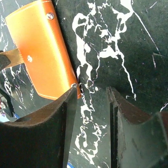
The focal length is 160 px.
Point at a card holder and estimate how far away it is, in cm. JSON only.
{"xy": [40, 48], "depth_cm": 16.5}
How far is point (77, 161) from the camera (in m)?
0.277
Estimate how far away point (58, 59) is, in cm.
16.0
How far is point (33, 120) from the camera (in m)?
0.070
